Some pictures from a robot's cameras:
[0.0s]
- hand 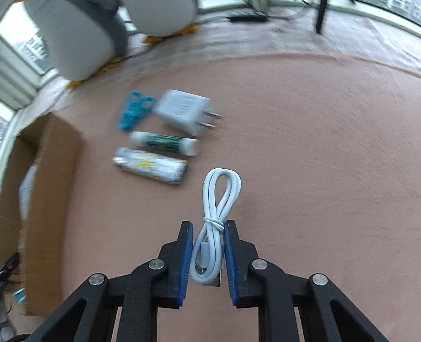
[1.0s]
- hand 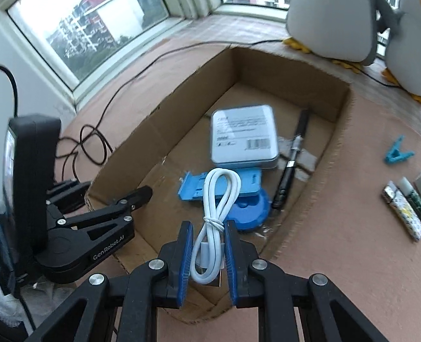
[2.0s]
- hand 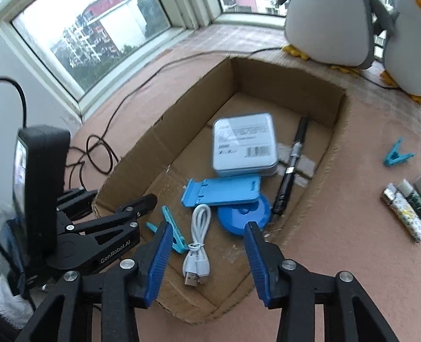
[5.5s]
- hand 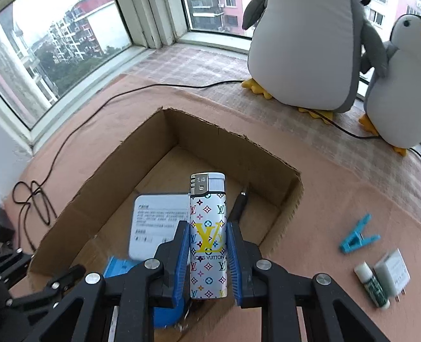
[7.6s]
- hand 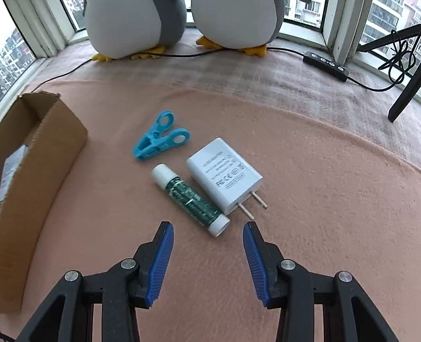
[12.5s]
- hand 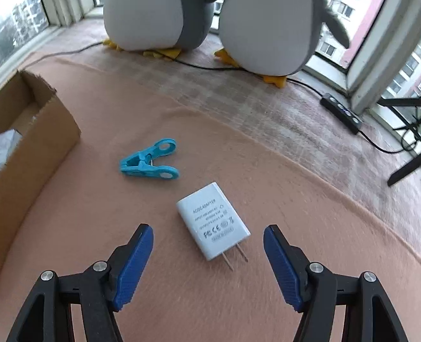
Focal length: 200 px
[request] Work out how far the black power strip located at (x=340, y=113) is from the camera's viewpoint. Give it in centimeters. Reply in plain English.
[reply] The black power strip located at (x=340, y=113) is at a depth of 21.4 cm.
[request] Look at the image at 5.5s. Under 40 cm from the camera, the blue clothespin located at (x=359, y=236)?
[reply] Yes
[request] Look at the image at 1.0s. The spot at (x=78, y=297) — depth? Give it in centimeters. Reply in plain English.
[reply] Looking through the camera, the spot at (x=78, y=297) is about 5.0 cm away.
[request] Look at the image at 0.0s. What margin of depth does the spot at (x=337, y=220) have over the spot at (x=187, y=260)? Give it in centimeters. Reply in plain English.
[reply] Behind the spot at (x=187, y=260), at a greater camera distance, sits the spot at (x=337, y=220), by 4.0 cm.
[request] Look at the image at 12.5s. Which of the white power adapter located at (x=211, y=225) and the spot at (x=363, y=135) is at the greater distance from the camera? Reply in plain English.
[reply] Of the white power adapter located at (x=211, y=225) and the spot at (x=363, y=135), the one farther from the camera is the spot at (x=363, y=135).
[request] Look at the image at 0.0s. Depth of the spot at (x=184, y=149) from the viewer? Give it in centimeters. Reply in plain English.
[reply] From the look of it, the spot at (x=184, y=149) is 17.0 cm from the camera.
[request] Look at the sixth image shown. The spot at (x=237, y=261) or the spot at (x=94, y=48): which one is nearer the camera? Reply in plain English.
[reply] Out of the spot at (x=237, y=261) and the spot at (x=94, y=48), closest to the camera is the spot at (x=237, y=261).
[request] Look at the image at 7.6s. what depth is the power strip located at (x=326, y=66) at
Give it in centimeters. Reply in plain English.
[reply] The power strip located at (x=326, y=66) has a depth from the camera of 21.0 cm.
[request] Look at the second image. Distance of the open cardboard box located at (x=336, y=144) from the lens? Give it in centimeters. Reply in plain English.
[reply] The distance from the camera to the open cardboard box located at (x=336, y=144) comes out to 13.8 cm.
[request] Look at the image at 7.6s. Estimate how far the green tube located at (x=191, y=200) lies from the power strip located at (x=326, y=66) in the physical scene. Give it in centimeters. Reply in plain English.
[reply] Straight-line distance, the power strip located at (x=326, y=66) to the green tube located at (x=191, y=200): 25.2 cm.
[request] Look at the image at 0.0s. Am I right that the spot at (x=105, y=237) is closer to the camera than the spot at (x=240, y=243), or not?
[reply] No
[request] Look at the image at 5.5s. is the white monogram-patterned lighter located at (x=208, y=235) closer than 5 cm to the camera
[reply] No
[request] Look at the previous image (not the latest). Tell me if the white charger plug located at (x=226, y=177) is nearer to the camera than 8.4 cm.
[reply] No
